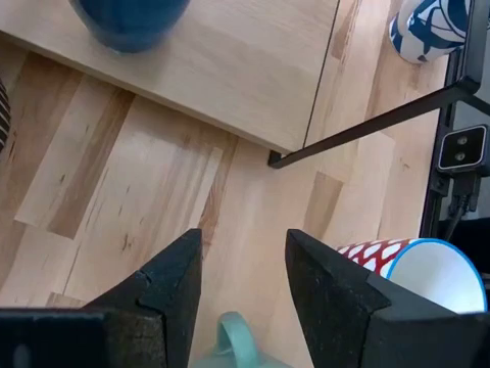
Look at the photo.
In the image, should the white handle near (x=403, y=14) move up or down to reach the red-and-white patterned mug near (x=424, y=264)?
down
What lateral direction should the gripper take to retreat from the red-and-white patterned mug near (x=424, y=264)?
left
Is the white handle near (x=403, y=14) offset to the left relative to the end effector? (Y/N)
N
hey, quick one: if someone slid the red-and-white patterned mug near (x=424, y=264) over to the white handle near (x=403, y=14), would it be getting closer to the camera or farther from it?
farther
